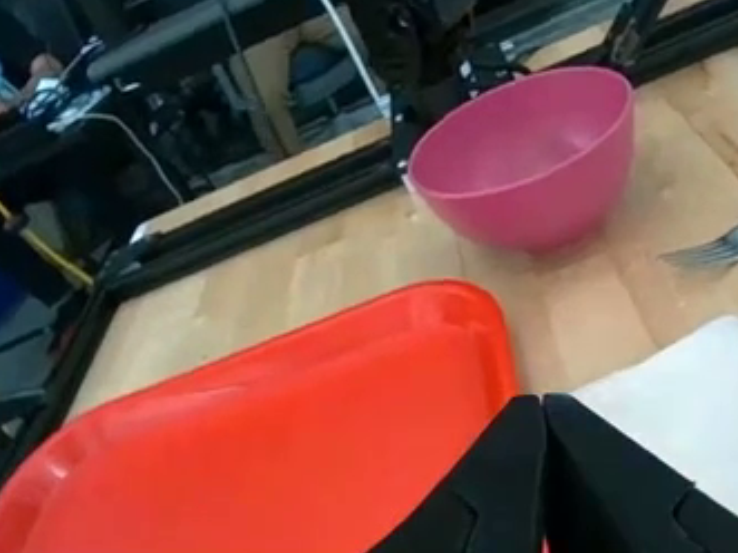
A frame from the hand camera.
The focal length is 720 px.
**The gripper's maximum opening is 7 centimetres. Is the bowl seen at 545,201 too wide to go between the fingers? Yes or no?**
Yes

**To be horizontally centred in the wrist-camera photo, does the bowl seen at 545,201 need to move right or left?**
Left

